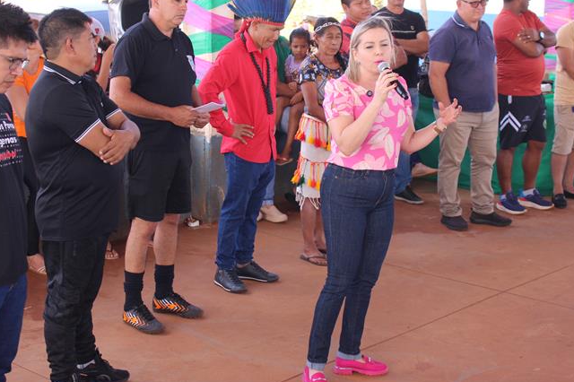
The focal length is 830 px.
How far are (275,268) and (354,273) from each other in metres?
2.21

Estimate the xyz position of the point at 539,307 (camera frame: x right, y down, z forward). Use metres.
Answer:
(1.66, 0.77, 5.49)

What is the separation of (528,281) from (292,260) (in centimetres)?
177

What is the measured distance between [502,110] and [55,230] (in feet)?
17.6

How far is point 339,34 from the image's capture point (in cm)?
602

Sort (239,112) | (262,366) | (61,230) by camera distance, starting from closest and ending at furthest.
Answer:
(61,230) < (262,366) < (239,112)

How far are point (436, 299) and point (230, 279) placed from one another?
1.41 m

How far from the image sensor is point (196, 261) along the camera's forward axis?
635 centimetres

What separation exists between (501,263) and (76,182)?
384 cm

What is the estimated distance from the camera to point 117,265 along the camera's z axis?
6224 mm

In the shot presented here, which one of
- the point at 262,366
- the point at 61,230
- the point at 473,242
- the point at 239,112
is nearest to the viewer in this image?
the point at 61,230

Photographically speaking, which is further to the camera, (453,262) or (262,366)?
(453,262)

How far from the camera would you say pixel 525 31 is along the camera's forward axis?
25.4ft

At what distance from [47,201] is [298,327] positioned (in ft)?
6.24

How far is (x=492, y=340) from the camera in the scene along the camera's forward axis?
490cm

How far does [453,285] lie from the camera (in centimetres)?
592

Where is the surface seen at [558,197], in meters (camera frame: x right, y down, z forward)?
(2.71, 0.07, 8.31)

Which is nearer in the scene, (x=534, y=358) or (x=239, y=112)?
(x=534, y=358)

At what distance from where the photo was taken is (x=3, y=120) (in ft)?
9.93

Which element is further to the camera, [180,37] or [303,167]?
[303,167]

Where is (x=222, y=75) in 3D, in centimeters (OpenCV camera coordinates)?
(-42, -75, 543)

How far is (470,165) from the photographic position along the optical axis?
8.79m

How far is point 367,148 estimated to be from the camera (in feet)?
13.2
